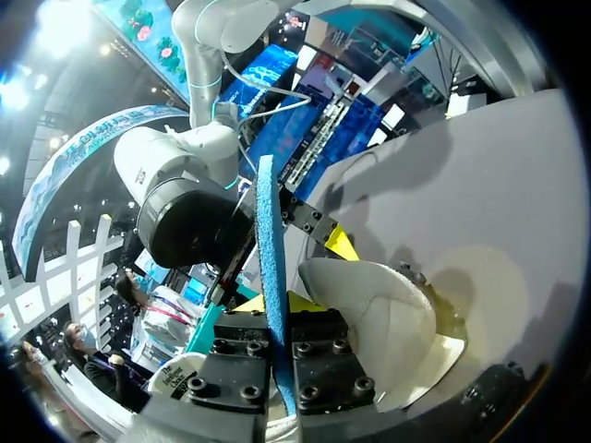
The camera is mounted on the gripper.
The depth of the spot at (391,247) is 8.7 inches.
The photo places the spot at (268,344) at a depth of 2.7 inches.
The spot at (281,101) has a depth from the camera of 93.6 inches.
The spot at (266,266) sits 2.9 inches from the camera.
From the camera's viewpoint, the farther of the spot at (218,227) and the spot at (310,108) is the spot at (310,108).
Straight-line distance, the spot at (268,344) to the spot at (310,108): 104.3 inches.
The distance between the lens and the spot at (397,222) is 9.3 inches.
The actual distance between the spot at (218,227) and the spot at (397,222) is close to 8.7 inches.
